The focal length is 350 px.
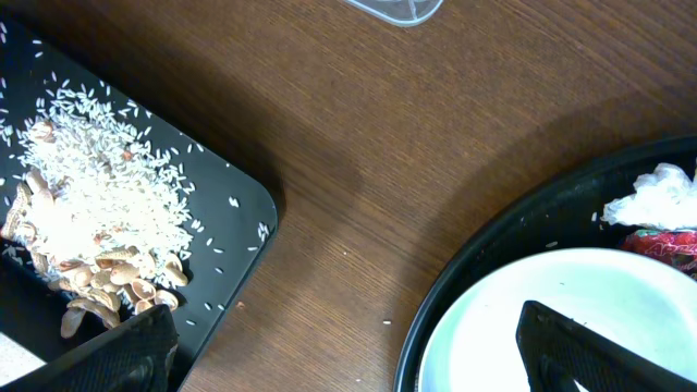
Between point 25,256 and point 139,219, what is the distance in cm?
10.5

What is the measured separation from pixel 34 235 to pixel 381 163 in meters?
0.260

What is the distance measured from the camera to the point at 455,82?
0.217 m

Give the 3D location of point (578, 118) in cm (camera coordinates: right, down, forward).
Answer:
(13.9, -4.8, 21.2)

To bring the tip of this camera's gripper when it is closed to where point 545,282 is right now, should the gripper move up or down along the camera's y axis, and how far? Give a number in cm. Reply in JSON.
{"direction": "down", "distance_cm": 2.0}

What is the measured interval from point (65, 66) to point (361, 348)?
0.284 metres

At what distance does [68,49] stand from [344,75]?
0.197 metres

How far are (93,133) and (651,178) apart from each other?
0.346 m

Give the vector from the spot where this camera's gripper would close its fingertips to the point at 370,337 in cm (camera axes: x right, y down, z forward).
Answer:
(1.6, 6.5, 15.3)

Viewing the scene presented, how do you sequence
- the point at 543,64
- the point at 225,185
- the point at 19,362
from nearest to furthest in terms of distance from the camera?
the point at 543,64
the point at 225,185
the point at 19,362

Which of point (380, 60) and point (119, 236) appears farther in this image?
point (119, 236)

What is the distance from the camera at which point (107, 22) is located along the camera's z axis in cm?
23.9

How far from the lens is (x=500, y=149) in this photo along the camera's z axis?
220 mm

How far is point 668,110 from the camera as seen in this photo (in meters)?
0.206

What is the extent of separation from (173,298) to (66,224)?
0.298 feet

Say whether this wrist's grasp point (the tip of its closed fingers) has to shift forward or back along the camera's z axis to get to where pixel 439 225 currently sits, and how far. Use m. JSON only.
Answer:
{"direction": "forward", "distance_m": 0.136}

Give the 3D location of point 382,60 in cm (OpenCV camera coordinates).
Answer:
(2.1, -8.5, 22.0)

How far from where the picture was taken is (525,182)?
0.724 feet

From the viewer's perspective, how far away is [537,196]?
8.04 inches

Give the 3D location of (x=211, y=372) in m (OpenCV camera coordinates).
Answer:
(-0.105, 0.135, 0.269)

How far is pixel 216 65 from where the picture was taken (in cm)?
23.4

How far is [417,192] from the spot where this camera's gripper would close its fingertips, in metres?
0.147

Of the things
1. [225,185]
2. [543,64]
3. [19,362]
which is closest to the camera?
[543,64]

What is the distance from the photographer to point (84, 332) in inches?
10.10

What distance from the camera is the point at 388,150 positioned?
0.228 meters

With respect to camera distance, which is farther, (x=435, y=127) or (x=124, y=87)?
(x=124, y=87)

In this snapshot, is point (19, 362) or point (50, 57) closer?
point (50, 57)
